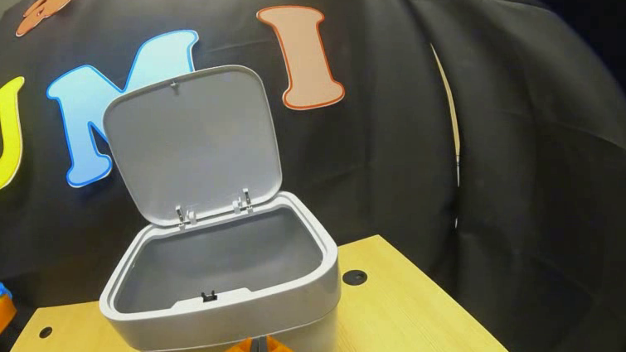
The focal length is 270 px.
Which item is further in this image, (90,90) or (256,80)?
(90,90)

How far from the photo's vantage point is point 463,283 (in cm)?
62.3

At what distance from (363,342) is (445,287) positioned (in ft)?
1.70

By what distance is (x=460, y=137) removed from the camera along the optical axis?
0.61 m

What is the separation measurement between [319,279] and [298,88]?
48.5cm

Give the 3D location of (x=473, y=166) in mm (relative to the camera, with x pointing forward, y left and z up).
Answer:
(583, -407, 52)

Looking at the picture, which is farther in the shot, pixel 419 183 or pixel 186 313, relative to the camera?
pixel 419 183

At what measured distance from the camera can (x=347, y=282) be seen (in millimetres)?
528

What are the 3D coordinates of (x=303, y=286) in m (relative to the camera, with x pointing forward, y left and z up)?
(0.167, 0.004, -0.085)

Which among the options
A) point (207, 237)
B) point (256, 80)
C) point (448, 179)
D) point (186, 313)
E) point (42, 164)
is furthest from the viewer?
point (448, 179)

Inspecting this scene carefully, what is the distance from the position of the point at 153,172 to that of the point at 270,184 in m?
0.15

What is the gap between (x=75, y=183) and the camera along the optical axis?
393 mm

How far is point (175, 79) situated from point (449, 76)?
60.5 centimetres

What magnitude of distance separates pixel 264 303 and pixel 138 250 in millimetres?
185

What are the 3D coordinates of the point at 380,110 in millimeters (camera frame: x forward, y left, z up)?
(644, -174, 193)

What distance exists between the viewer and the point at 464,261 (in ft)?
2.06

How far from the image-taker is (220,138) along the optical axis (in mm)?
292

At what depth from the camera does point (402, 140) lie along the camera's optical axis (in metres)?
0.66

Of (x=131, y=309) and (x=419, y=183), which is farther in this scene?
(x=419, y=183)

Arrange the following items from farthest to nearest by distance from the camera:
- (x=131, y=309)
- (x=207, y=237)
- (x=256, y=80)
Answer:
(x=207, y=237) → (x=256, y=80) → (x=131, y=309)

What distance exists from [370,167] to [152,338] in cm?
63.1

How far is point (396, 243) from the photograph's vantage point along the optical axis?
719 millimetres

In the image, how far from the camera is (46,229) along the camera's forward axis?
0.38 metres
